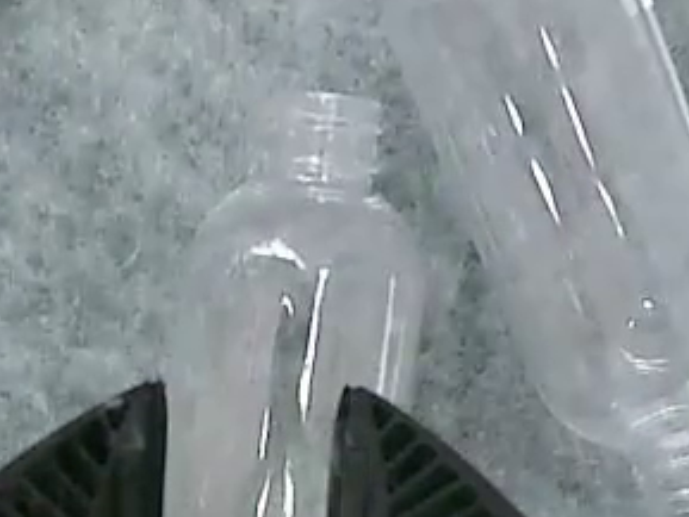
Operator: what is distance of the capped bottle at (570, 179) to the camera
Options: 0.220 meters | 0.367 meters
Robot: 0.220 meters
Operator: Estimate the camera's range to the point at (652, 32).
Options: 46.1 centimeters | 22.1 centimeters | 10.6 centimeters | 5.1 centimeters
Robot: 22.1 centimeters
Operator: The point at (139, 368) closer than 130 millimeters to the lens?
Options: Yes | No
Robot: No
